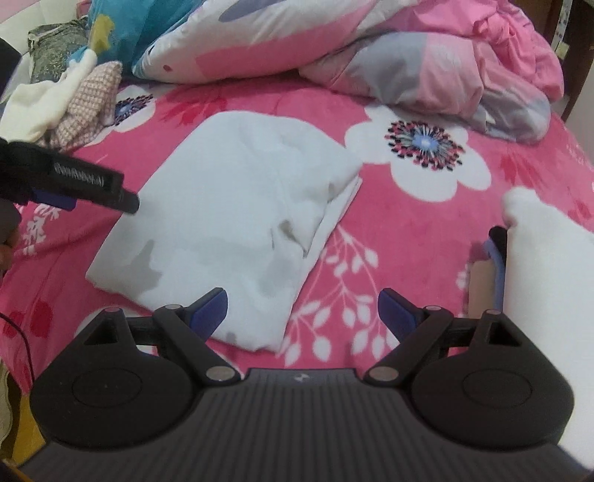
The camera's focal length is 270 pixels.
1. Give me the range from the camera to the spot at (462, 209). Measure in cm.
Relative to the camera, the spot at (462, 209) sits at a depth of 32 cm.
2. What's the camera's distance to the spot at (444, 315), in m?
The depth of the spot at (444, 315) is 0.08 m.
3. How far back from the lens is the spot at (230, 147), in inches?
The spot at (230, 147) appears at a camera distance of 13 in.
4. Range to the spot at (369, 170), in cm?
The spot at (369, 170) lies at roughly 35 cm from the camera.
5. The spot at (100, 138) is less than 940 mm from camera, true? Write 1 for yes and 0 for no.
1
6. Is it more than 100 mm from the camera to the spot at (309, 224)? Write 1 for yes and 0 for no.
1
